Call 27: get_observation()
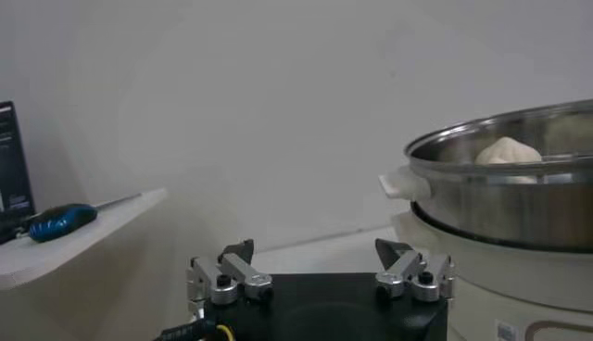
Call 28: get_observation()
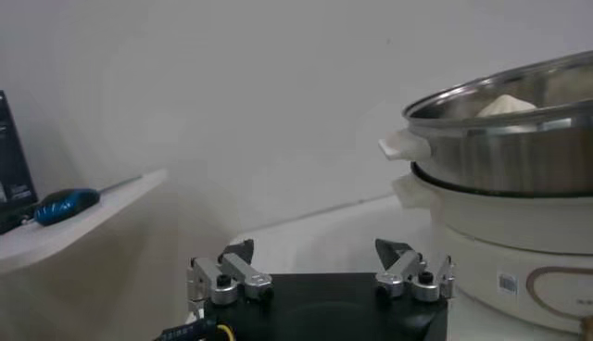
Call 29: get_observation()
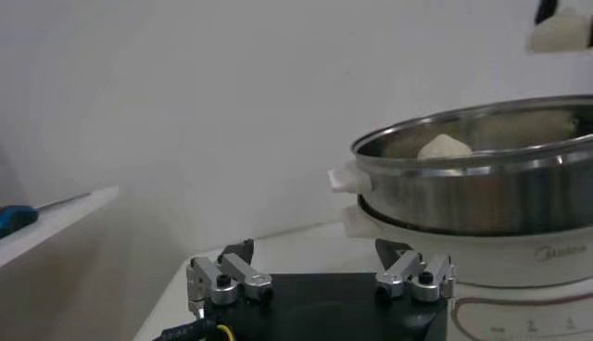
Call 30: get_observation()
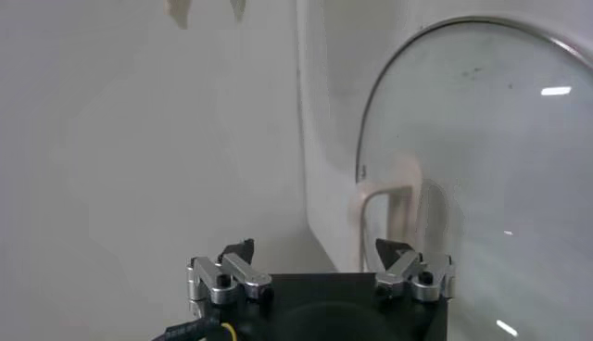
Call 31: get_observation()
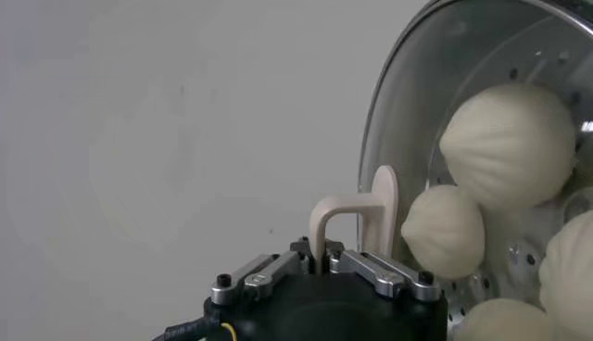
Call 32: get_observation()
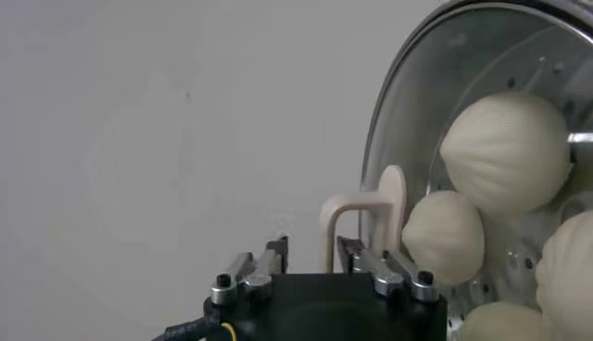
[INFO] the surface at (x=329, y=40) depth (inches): 19.0
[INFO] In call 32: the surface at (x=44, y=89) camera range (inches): 18.9
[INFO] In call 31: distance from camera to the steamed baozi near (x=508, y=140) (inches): 6.6
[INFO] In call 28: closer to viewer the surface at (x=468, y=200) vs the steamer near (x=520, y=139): steamer near (x=520, y=139)
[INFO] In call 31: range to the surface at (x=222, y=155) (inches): 19.2
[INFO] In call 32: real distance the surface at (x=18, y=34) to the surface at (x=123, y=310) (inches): 18.6
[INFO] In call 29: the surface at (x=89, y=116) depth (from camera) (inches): 26.2
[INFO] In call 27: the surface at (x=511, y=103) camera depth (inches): 24.4
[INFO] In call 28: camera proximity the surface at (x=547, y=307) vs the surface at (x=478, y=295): surface at (x=547, y=307)
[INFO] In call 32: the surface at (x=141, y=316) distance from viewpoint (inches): 20.5
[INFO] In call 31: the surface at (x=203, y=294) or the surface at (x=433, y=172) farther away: surface at (x=203, y=294)
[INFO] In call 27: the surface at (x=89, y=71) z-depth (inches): 27.0
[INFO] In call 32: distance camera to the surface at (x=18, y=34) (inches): 18.6
